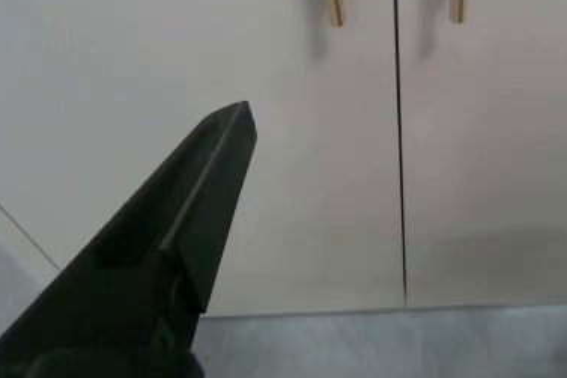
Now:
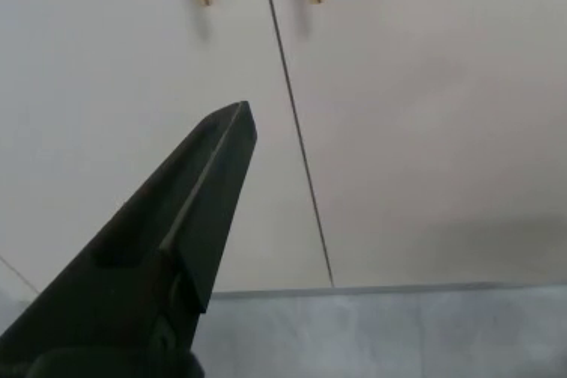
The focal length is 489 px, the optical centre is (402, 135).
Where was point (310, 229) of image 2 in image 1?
[397, 252]
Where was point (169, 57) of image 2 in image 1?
[289, 84]
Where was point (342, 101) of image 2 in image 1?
[459, 126]
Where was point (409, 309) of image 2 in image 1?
[475, 326]
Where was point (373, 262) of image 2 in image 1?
[454, 283]
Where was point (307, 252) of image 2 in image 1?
[389, 274]
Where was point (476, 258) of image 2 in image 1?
[558, 277]
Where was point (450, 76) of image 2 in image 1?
out of view
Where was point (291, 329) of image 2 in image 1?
[355, 348]
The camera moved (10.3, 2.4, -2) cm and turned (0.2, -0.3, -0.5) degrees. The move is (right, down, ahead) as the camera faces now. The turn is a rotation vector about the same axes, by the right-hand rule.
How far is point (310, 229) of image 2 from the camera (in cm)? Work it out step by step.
In image 1: (397, 252)
Lens distortion: small
Corrected for the turn = (397, 252) rotated by (-0.2, 0.3, 0.5) degrees = (399, 254)
Shift in x = 399 − 310 = 89 px
Pixels from centre = 399 − 402 = -3 px
Depth = (focal length × move right − pixels from centre × move ahead) ÷ shift = (489 × 10.3 − (-3) × (-2)) ÷ 89 = (5036.7 − 6) ÷ 89 = 5030.7 ÷ 89 = 56.5 cm
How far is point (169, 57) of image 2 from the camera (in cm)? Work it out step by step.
In image 1: (289, 84)
Lens distortion: small
Corrected for the turn = (289, 84) rotated by (-0.2, 0.3, 0.5) degrees = (292, 85)
Shift in x = 292 − 169 = 123 px
Pixels from centre = 292 − 402 = -110 px
Depth = (focal length × move right − pixels from centre × move ahead) ÷ shift = (489 × 10.3 − (-110) × (-2)) ÷ 123 = (5036.7 − 220) ÷ 123 = 4816.7 ÷ 123 = 39.2 cm
